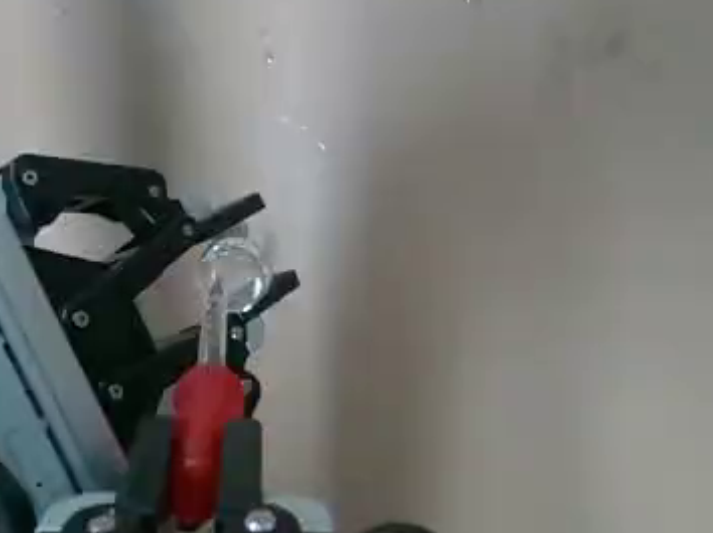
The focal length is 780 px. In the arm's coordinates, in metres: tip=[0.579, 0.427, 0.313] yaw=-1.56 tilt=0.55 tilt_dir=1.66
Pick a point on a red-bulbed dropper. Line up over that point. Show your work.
Red-bulbed dropper: at (206, 401)
Where the gripper would land: (533, 207)
Error right in the image ~ 0.000 m
Error up in the image ~ 0.011 m (measured parallel to the ground, though from here the point appears below the landing spot)
Image right, in the arm's axes = (cos(yaw), sin(yaw)) = (cos(-1.56), sin(-1.56)) = (0.011, -1.000)
Image up, in the arm's axes = (-sin(yaw), cos(yaw)) = (1.000, 0.011)
Move = error right * image right + error up * image up = 0.000 * (0.011, -1.000) + 0.011 * (1.000, 0.011) = (0.011, 0.000) m
New position = tip + move = (0.579, 0.427) + (0.011, 0.000) = (0.590, 0.427) m
Length of the move = sqrt(0.011**2 + 0.000**2) = 0.011 m
Lined up to begin with (within 0.02 m)? 0.011 < 0.02, so yes
